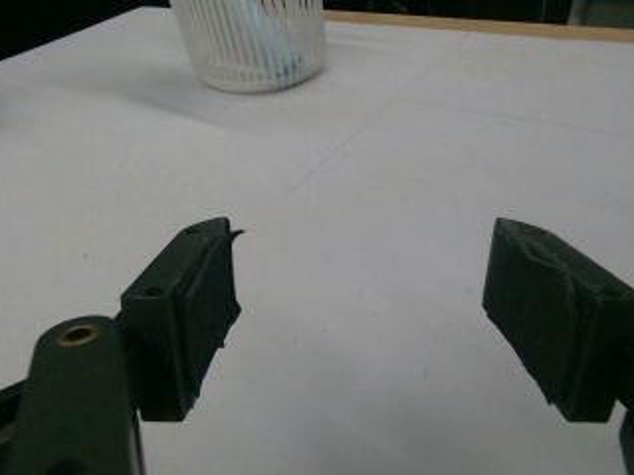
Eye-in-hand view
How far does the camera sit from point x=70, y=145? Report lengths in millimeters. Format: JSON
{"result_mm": 330}
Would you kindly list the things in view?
Two dark gripper fingers, a white slatted basket with something light blue inside, and a white tabletop.
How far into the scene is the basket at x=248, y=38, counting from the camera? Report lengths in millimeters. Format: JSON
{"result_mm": 317}
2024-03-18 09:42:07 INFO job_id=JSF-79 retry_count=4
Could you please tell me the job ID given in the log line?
JSF-79
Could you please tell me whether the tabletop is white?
Yes, it is white.
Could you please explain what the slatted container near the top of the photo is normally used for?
It is normally used for holding or storing small items.
